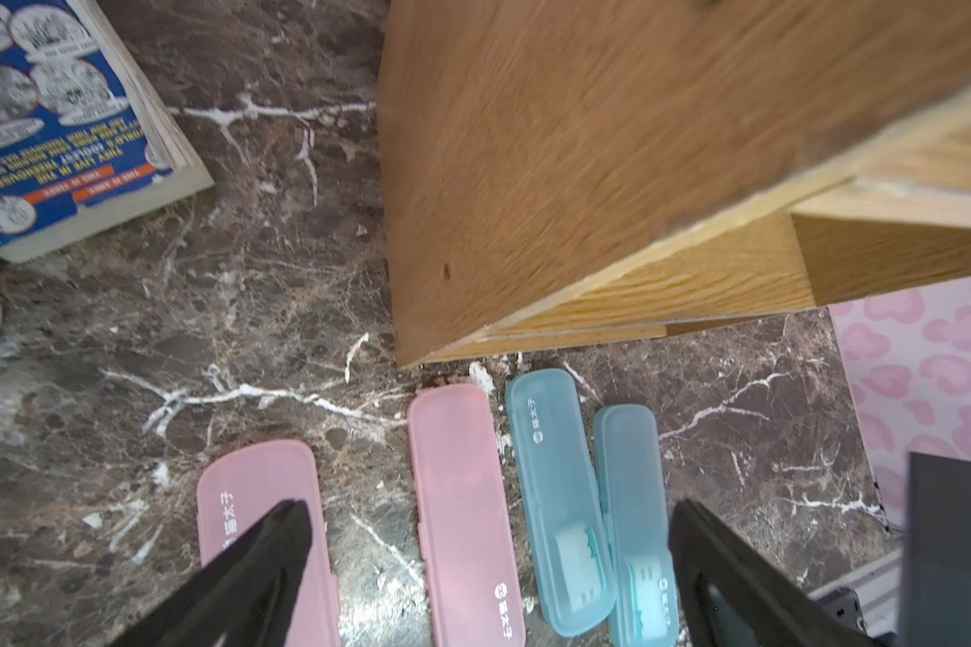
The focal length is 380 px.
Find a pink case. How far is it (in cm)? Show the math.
Position in the image: (464, 531)
Edges: (419, 525), (507, 513)
Apparent span = √((507 − 419)² + (525 − 513)²) = 89 px
Real span ≈ 7.7 cm
Distance = focal length × real span / apparent span = 380 × 7.7 / 89 = 32.9 cm
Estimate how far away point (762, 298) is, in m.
0.288
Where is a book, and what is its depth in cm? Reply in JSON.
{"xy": [73, 151], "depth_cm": 26.2}
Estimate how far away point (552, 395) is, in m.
0.380
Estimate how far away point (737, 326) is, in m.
0.531
